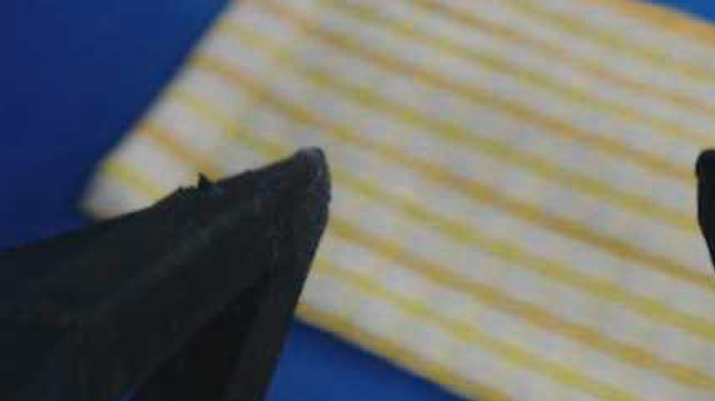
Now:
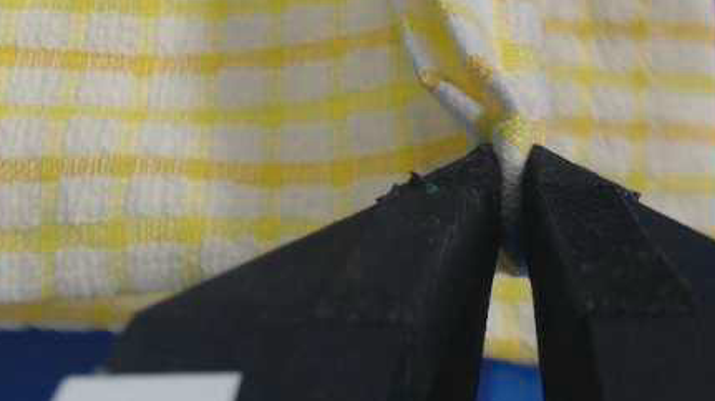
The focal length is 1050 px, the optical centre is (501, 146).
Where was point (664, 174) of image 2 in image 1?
out of view
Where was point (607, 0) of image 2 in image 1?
out of view
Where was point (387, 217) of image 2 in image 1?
on the gripper
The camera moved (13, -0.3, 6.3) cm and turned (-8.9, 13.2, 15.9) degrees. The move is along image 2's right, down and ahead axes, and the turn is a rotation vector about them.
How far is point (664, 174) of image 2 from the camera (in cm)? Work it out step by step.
In image 1: out of view, so can't triangulate
Depth by eye ≈ 24.3 cm
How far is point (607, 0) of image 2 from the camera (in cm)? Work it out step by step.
In image 1: out of view, so can't triangulate
Depth by eye ≈ 25.1 cm
